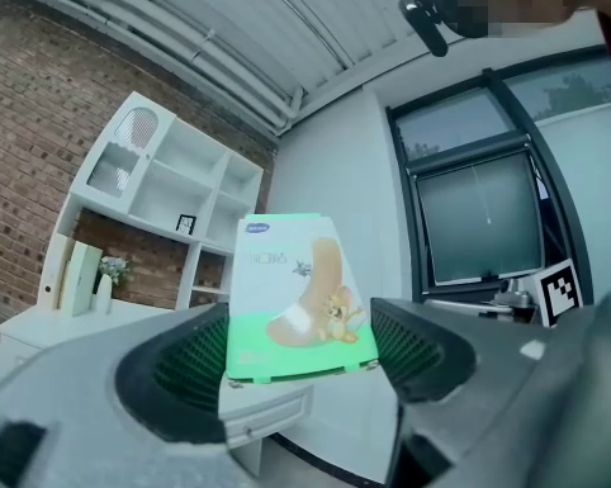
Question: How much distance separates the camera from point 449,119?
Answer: 1.115 m

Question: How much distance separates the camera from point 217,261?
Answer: 1.329 m

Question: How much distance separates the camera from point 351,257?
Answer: 1.055 m

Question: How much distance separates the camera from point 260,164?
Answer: 1.692 m

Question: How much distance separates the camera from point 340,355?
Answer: 0.084 m

